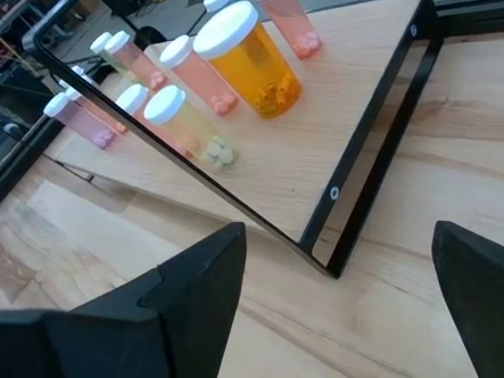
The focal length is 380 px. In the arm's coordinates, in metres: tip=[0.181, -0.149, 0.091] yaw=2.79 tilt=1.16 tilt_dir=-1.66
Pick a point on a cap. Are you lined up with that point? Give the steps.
Cap: pixel (228, 29)
Where the gripper would land if lowered straight down: (435, 339)
Error right in the picture ≈ -0.044 m
Error up in the picture ≈ 0.128 m
Picture right, in the arm's axes = (cos(yaw), sin(yaw)) = (cos(2.79), sin(2.79)) = (-0.939, 0.344)
Picture up, in the arm's axes = (-sin(yaw), cos(yaw)) = (-0.344, -0.939)
Move = error right × picture right + error up × picture up = -0.044 × (-0.939, 0.344) + 0.128 × (-0.344, -0.939) = (-0.003, -0.135) m
Goal = tip + move = (0.181, -0.149) + (-0.003, -0.135) = (0.178, -0.284) m
Length of the move = √((-0.003)² + (-0.135)²) = 0.135 m
Lined up (within 0.02 m)? 0.135 ≥ 0.02, so no
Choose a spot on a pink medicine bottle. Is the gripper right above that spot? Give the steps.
Pink medicine bottle: pixel (180, 59)
Where the gripper would land if lowered straight down: (435, 339)
Error right in the picture ≈ -0.092 m
Error up in the picture ≈ 0.150 m
Picture right, in the arm's axes = (cos(yaw), sin(yaw)) = (cos(2.79), sin(2.79)) = (-0.939, 0.344)
Picture up, in the arm's axes = (-sin(yaw), cos(yaw)) = (-0.344, -0.939)
Move = error right × picture right + error up × picture up = -0.092 × (-0.939, 0.344) + 0.150 × (-0.344, -0.939) = (0.035, -0.172) m
Goal = tip + move = (0.181, -0.149) + (0.035, -0.172) = (0.216, -0.321) m
Length of the move = √(0.035² + (-0.172)²) = 0.176 m
Lined up (within 0.02 m)? 0.176 ≥ 0.02, so no
